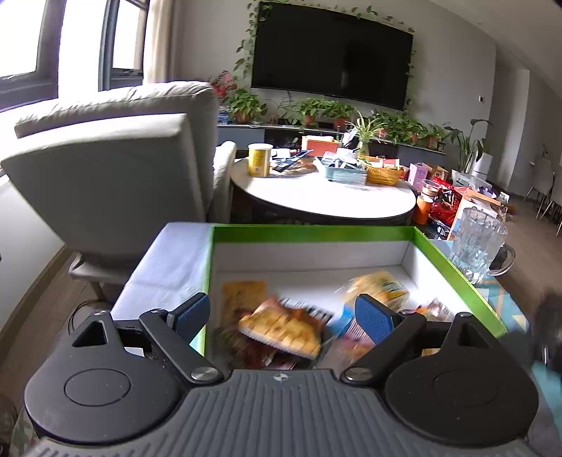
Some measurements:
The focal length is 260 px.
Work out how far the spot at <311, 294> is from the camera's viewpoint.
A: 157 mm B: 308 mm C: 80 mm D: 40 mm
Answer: B: 308 mm
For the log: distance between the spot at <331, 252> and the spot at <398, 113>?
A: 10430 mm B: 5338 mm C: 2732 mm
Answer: C: 2732 mm
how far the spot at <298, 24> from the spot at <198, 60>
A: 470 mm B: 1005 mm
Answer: B: 1005 mm
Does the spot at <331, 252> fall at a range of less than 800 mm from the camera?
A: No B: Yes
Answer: B: Yes
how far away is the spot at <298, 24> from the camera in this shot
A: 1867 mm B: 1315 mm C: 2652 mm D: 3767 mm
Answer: A: 1867 mm
